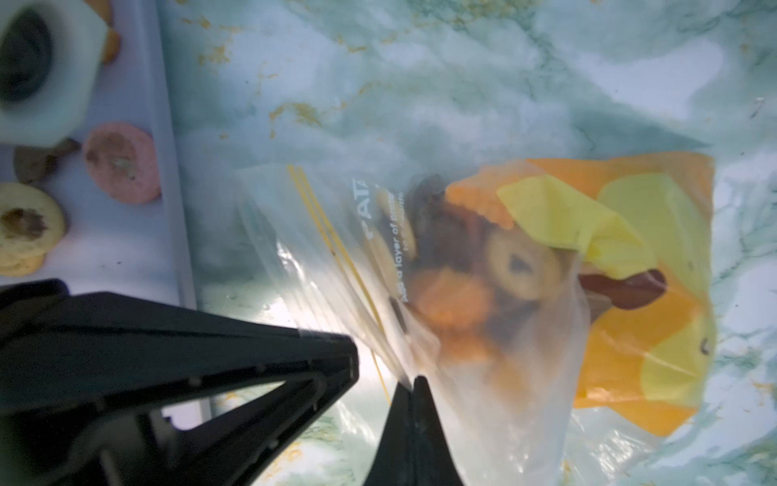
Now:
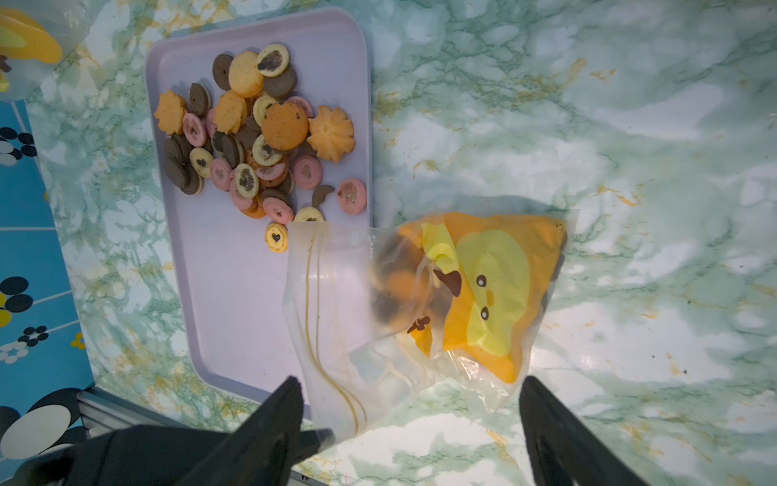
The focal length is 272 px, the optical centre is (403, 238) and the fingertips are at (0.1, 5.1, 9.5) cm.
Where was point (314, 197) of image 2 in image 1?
[20, 159]
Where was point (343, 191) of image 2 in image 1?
[100, 152]
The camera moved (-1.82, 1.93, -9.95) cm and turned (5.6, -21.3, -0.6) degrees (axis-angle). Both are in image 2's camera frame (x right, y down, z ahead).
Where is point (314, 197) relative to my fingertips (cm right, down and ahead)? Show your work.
In image 1: (20, 159)
Lens distortion: small
Corrected for the turn = (20, 159) rotated by (-5.6, 21.3, 0.6) degrees = (228, 204)
Shift in x = 228 - 314 = -86 px
Pixels from centre = 228 - 403 = -175 px
Depth = (focal length * move right - pixels from centre * move ahead) / shift = (272 * (-1.82) - (-175) * (-9.95)) / (-86) = (-495.04 - 1741.25) / (-86) = -2236.29 / (-86) = 26.0 cm
Right of the camera: about -8.5 cm
Down from the camera: about -3.7 cm
From the fingertips = (right, down, depth) - fingertips = (-8.5, -3.7, 26.0) - (0.1, 5.1, 9.5) = (-8.6, -8.8, 16.5) cm
If I closed now, would that point be between the fingertips? no
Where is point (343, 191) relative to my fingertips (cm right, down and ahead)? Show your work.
In image 1: (100, 152)
Lens distortion: small
Corrected for the turn = (100, 152) rotated by (-5.6, 21.3, 0.6) degrees = (270, 196)
Shift in x = 270 - 343 = -73 px
Pixels from centre = 270 - 403 = -133 px
Depth = (focal length * move right - pixels from centre * move ahead) / shift = (272 * (-1.82) - (-133) * (-9.95)) / (-73) = (-495.04 - 1323.35) / (-73) = -1818.39 / (-73) = 24.9 cm
Right of the camera: about -5.5 cm
Down from the camera: about -4.0 cm
From the fingertips = (right, down, depth) - fingertips = (-5.5, -4.0, 24.9) - (0.1, 5.1, 9.5) = (-5.6, -9.1, 15.4) cm
If I closed now, would that point be between the fingertips? no
